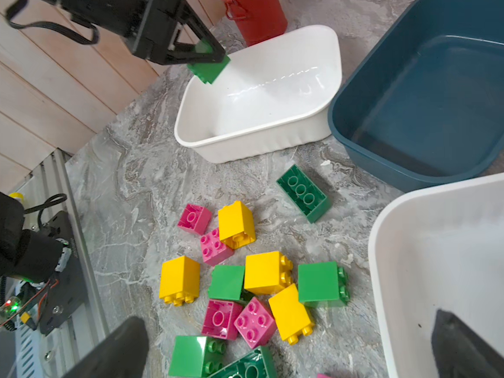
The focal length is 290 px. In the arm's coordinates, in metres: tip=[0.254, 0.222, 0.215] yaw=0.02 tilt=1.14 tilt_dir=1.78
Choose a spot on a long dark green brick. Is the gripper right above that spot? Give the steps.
Long dark green brick: pixel (303, 191)
Spot straight below the gripper: (372, 368)
Gap right in the image: about -0.050 m
Gap up in the image: about 0.166 m
Image right, in the arm's axes = (cos(yaw), sin(yaw)) = (cos(0.02), sin(0.02)) = (1.000, 0.020)
Image up, in the arm's axes = (-sin(yaw), cos(yaw)) = (-0.020, 1.000)
Move = gap right * image right + gap up * image up = -0.050 * (1.000, 0.020) + 0.166 * (-0.020, 1.000) = (-0.053, 0.165) m
Target = tip + move = (0.254, 0.222) + (-0.053, 0.165) = (0.201, 0.387) m
Length of the move = sqrt((-0.053)^2 + 0.165^2) = 0.173 m
Lined up (within 0.02 m)? 0.173 >= 0.02, so no
